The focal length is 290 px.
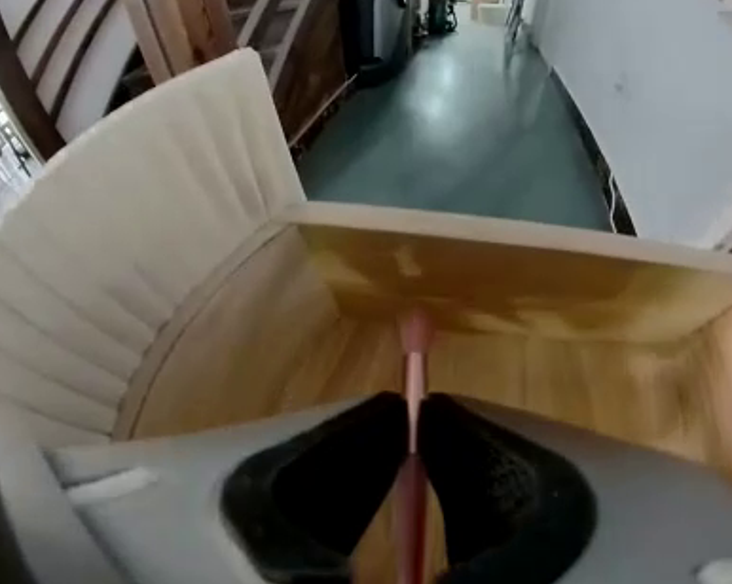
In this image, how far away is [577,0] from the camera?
1.00 metres

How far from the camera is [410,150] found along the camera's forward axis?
1151mm

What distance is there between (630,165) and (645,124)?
173mm

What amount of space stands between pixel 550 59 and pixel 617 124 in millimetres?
1545

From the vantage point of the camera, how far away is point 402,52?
1511mm

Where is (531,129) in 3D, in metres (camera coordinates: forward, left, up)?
(1.198, -0.872, 0.858)

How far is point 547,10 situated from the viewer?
160.3cm

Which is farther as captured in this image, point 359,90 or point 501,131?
point 359,90

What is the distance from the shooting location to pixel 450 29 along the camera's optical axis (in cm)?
232.2

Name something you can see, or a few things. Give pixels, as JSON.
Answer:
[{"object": "open wooden drawer", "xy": [566, 292]}, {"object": "slim pink makeup stick", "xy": [416, 349]}]

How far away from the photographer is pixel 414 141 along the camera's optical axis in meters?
1.19

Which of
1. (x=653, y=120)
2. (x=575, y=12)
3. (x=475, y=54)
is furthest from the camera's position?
(x=475, y=54)

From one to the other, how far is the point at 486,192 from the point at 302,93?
876 millimetres

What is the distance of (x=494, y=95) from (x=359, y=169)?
1.14 metres

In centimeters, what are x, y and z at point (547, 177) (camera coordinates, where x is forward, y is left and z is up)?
(102.3, -78.9, 49.3)

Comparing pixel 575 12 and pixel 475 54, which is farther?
pixel 475 54

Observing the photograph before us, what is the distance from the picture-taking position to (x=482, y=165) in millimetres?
1080

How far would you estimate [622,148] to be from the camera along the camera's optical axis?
77.4cm
